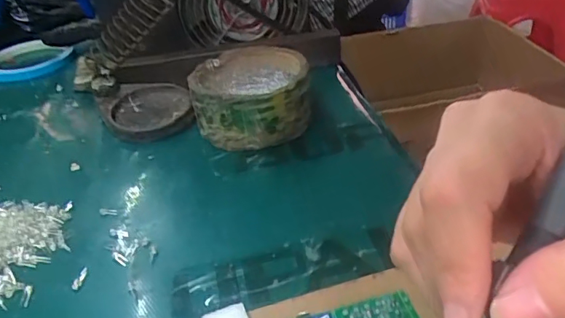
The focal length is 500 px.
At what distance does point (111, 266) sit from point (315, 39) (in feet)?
0.887

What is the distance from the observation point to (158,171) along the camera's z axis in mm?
347

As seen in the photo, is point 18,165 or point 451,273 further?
point 18,165

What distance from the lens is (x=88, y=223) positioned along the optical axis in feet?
1.016

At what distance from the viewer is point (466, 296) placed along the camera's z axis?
0.140m

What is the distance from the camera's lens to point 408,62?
1016mm

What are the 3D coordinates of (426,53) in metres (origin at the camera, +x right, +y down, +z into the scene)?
(0.295, -0.216, 1.024)

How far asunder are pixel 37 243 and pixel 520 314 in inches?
10.32

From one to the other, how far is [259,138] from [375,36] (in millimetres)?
688

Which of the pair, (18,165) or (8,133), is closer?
(18,165)

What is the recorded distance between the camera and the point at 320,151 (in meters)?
0.357

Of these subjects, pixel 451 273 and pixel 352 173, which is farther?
pixel 352 173

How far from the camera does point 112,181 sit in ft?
1.124

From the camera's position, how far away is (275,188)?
0.330 meters

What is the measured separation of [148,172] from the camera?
347 millimetres

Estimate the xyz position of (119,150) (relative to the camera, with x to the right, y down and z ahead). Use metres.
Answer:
(-0.121, -0.006, 0.373)

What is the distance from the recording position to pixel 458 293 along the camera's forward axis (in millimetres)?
141

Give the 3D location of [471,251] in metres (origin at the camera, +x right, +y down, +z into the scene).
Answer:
(0.052, 0.026, 0.138)

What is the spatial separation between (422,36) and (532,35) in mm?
591

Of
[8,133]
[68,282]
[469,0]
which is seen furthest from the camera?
[469,0]

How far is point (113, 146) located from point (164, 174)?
0.201 ft

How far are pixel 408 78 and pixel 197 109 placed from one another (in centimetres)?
76.9

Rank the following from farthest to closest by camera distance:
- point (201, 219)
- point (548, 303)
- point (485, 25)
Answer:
point (485, 25) → point (201, 219) → point (548, 303)
